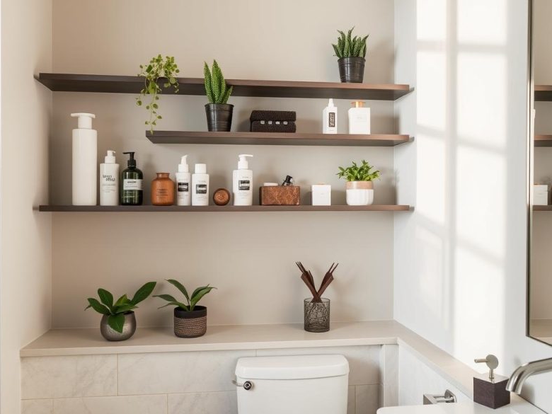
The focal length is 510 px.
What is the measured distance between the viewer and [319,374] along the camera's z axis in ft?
6.04

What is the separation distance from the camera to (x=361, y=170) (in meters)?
2.17

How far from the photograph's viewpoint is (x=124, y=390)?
75.8 inches

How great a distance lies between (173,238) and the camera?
7.34 feet

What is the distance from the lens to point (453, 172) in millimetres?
1739

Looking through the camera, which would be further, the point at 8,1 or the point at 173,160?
the point at 173,160

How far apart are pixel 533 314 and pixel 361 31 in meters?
1.50

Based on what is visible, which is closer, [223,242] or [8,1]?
[8,1]

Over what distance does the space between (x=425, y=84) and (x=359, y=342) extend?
1.04m

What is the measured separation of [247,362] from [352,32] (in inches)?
58.7

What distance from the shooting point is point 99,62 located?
2.20m

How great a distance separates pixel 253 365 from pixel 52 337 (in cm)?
81

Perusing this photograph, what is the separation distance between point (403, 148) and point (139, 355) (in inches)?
53.4

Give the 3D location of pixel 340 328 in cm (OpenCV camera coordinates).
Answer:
(28, 52, 219)

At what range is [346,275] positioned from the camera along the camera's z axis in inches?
91.0

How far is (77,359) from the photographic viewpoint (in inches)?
74.9

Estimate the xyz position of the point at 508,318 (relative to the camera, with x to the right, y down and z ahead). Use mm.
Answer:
(651, 311, 1418)

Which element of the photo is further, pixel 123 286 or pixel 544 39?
pixel 123 286

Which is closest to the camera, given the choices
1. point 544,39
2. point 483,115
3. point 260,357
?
point 544,39

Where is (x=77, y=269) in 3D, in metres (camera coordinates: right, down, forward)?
(-0.84, 0.27, 2.20)

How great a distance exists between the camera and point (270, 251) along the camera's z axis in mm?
2273

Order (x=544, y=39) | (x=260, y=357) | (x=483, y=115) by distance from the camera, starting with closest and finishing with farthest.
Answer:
(x=544, y=39) → (x=483, y=115) → (x=260, y=357)

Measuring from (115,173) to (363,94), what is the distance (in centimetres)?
109
